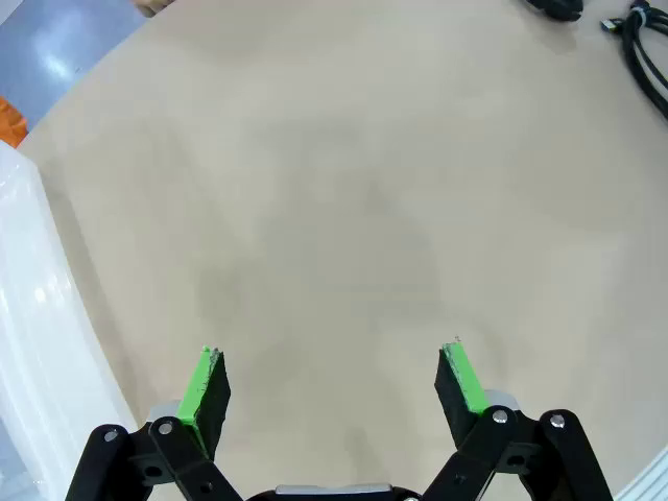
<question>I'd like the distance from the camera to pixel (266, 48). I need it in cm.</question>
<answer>27.1 cm</answer>
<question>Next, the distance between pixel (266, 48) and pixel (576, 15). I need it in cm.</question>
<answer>26.9 cm</answer>
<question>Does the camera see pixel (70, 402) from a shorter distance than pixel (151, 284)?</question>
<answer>yep</answer>
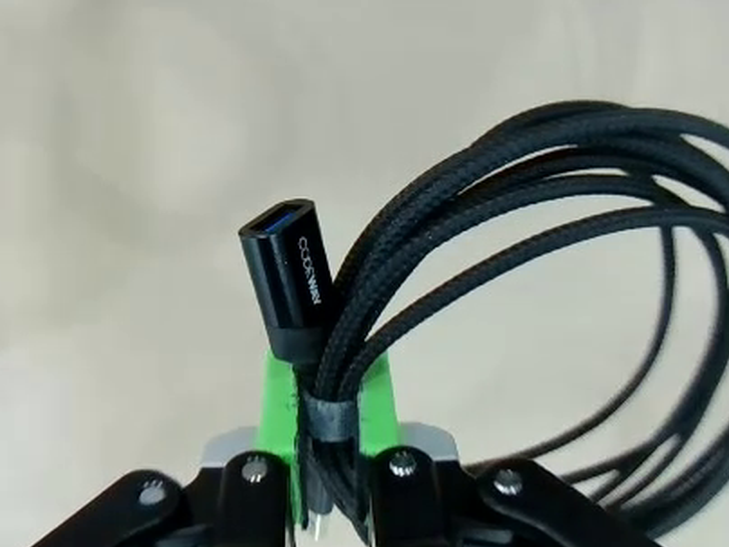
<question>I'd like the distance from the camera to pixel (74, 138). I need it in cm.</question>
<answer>32.2 cm</answer>
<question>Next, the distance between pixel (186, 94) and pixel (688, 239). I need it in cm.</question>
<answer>27.6 cm</answer>
